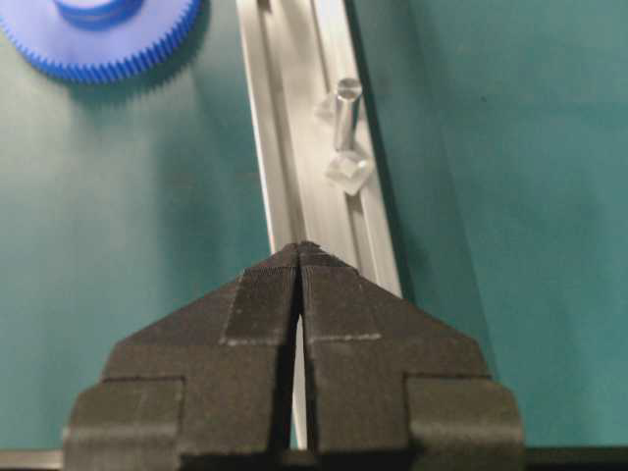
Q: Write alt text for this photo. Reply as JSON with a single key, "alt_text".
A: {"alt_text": "Dark gripper fingers over a silver metal rail on a green surface, with a blue toothed wheel at the upper left."}
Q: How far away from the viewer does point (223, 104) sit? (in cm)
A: 36.0 cm
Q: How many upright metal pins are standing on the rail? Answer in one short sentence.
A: There is one upright metal pin on the rail.
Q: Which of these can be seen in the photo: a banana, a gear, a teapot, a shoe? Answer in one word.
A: Gear
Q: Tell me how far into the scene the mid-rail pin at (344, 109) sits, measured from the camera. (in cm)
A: 28.0 cm
